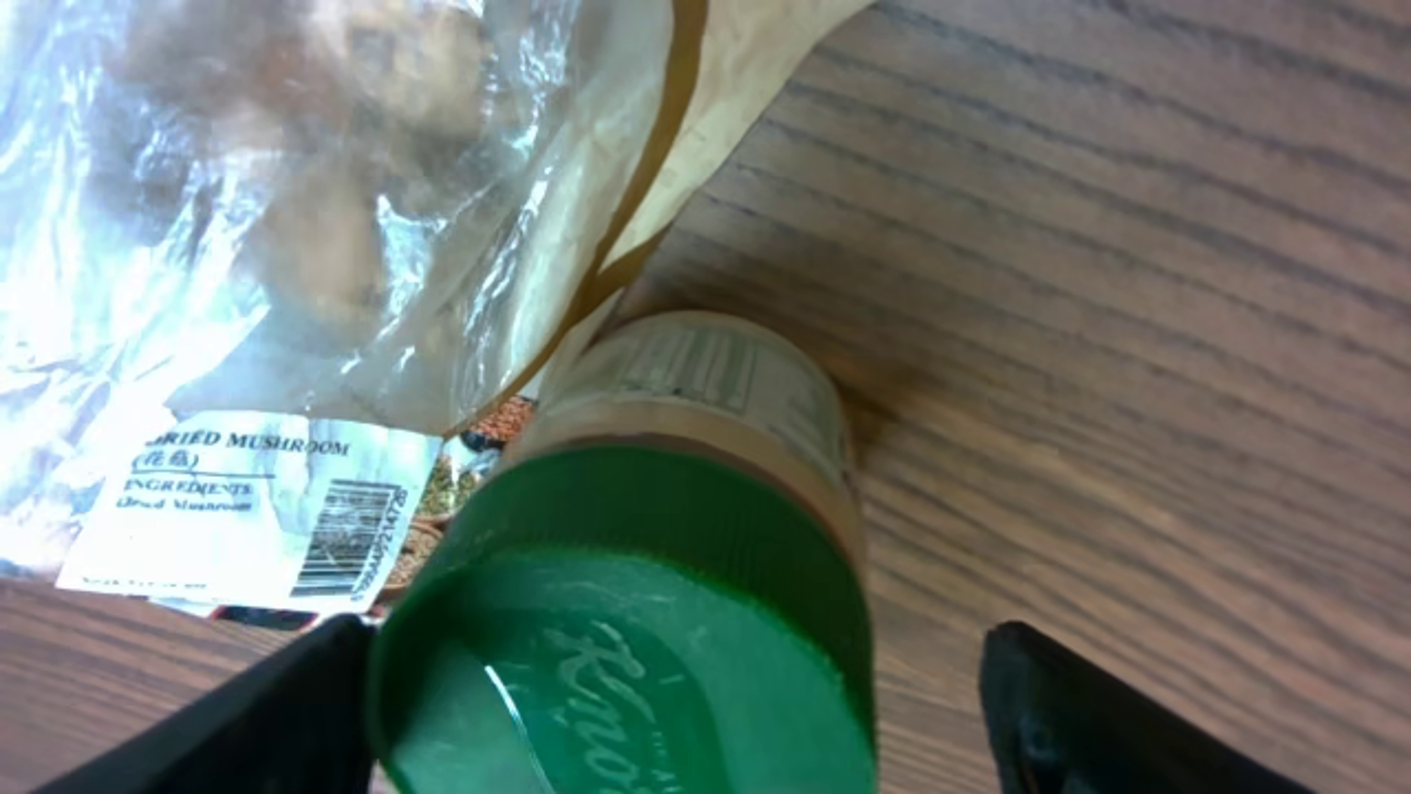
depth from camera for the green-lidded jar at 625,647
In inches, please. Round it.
3 in
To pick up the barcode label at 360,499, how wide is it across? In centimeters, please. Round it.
1 cm
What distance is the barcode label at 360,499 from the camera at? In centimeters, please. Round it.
13 cm
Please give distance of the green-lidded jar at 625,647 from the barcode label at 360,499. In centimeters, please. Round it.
8 cm
